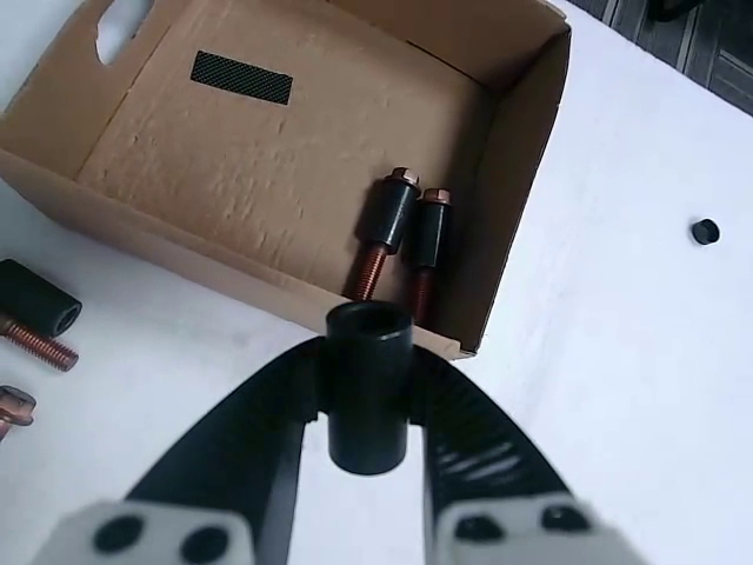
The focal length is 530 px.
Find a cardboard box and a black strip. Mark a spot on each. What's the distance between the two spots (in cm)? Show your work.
Cardboard box: at (518, 177), depth ≈ 25.3 cm
Black strip: at (241, 79), depth ≈ 27.8 cm
Gap in the image plane ≈ 14.9 cm
Depth gap = 27.8 - 25.3 = 2.5 cm
Distance = √(gap in the image plane² + depth gap²) = √(14.9² + 2.5²) = 15.1 cm
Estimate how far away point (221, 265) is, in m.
0.200
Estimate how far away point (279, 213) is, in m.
0.266
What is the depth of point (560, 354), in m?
0.294
